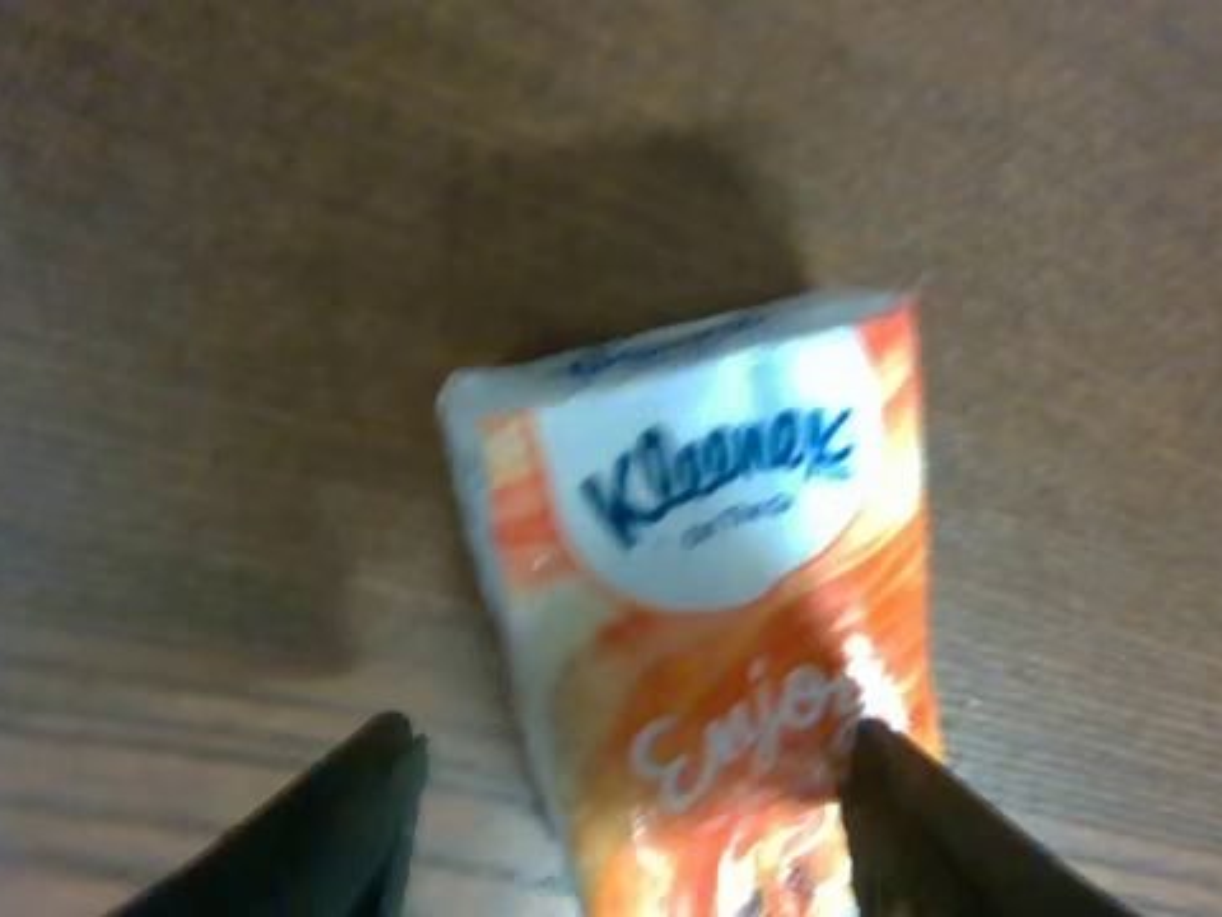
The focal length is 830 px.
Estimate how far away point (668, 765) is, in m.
0.084
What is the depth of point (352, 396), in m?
0.101
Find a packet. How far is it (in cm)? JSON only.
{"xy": [691, 469], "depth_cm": 7.9}
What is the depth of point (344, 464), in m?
0.102
